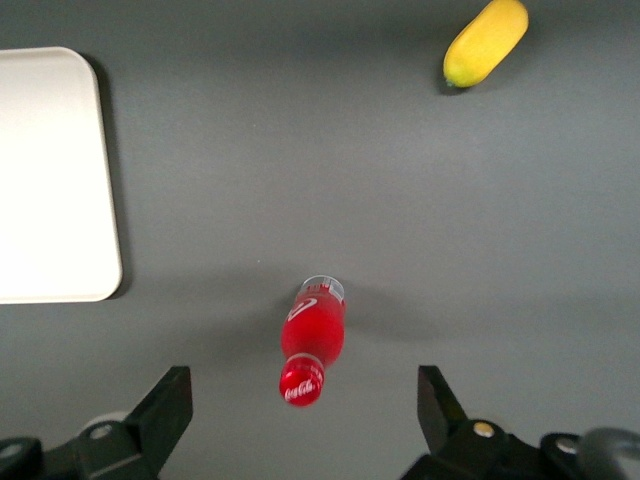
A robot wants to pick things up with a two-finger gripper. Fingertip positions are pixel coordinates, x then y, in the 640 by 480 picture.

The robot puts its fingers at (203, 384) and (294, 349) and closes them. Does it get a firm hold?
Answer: No

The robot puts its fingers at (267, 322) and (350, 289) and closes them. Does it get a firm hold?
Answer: No

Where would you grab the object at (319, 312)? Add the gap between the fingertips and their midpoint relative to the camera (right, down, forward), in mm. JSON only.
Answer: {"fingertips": [[256, 359], [352, 354]], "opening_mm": 68, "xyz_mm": [-15, 82, 270]}

